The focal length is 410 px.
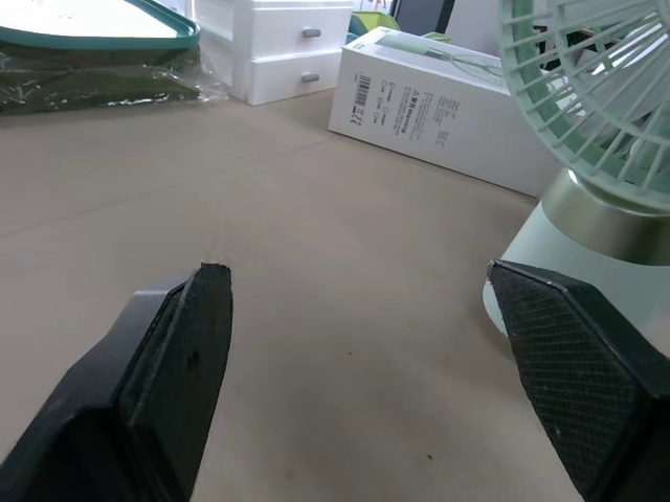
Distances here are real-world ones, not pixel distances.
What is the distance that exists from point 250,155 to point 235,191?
0.215 feet

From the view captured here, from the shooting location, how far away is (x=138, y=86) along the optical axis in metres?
0.367

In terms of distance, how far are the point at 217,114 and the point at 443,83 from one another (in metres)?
0.222

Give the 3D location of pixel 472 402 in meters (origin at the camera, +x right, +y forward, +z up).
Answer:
(0.068, 0.201, -0.075)

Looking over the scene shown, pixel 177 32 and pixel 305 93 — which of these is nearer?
pixel 177 32

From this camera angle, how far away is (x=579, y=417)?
6.8 cm

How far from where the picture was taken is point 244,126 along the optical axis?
15.96 inches

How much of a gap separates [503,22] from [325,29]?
0.371m

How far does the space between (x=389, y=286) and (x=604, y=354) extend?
0.196 m

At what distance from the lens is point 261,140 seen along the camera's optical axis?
15.28 inches

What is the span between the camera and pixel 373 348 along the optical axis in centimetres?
21.7

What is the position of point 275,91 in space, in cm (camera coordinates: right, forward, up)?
(-6.6, 45.7, 17.7)

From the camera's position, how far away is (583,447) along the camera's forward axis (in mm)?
68

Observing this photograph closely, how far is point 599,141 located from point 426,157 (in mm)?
254

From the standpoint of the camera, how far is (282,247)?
0.884ft

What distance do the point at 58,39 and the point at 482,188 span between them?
37.1cm

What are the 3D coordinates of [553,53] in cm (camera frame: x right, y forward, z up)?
(8.2, 15.3, 7.4)

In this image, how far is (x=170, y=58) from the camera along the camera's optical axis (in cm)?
36.9

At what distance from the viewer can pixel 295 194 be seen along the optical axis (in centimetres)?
32.5

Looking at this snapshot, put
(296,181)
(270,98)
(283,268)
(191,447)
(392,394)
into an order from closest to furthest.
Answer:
1. (191,447)
2. (392,394)
3. (283,268)
4. (296,181)
5. (270,98)

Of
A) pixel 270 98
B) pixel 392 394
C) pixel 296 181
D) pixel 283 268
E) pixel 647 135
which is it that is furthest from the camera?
pixel 270 98

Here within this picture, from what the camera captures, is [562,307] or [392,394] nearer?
[562,307]
